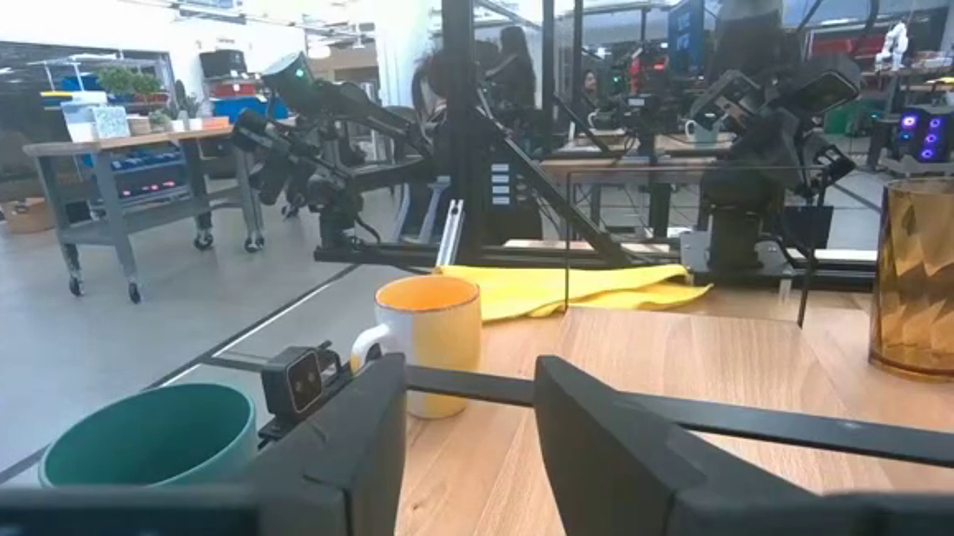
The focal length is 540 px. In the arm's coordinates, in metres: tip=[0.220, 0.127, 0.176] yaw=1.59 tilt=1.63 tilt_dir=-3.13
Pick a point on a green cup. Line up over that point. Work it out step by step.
Green cup: at (168, 437)
Where the gripper would land: below the image
Error right in the image ≈ -0.151 m
Error up in the image ≈ 0.142 m
Image right, in the arm's axes = (cos(yaw), sin(yaw)) = (cos(1.59), sin(1.59)) = (-0.019, 1.000)
Image up, in the arm's axes = (-sin(yaw), cos(yaw)) = (-1.000, -0.019)
Move = error right × image right + error up × image up = -0.151 × (-0.019, 1.000) + 0.142 × (-1.000, -0.019) = (-0.139, -0.154) m
New position = tip + move = (0.220, 0.127) + (-0.139, -0.154) = (0.081, -0.027) m
Distance to move = √((-0.139)² + (-0.154)²) = 0.207 m
Already lined up (within 0.02 m)? 0.207 ≥ 0.02, so no
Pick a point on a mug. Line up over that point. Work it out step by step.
Mug: at (424, 310)
Where the gripper would land: below the image
Error right in the image ≈ -0.020 m
Error up in the image ≈ 0.285 m
Image right, in the arm's axes = (cos(yaw), sin(yaw)) = (cos(1.59), sin(1.59)) = (-0.019, 1.000)
Image up, in the arm's axes = (-sin(yaw), cos(yaw)) = (-1.000, -0.019)
Move = error right × image right + error up × image up = -0.020 × (-0.019, 1.000) + 0.285 × (-1.000, -0.019) = (-0.285, -0.025) m
New position = tip + move = (0.220, 0.127) + (-0.285, -0.025) = (-0.065, 0.102) m
Distance to move = √((-0.285)² + (-0.025)²) = 0.286 m
Already lined up (within 0.02 m)? 0.286 ≥ 0.02, so no
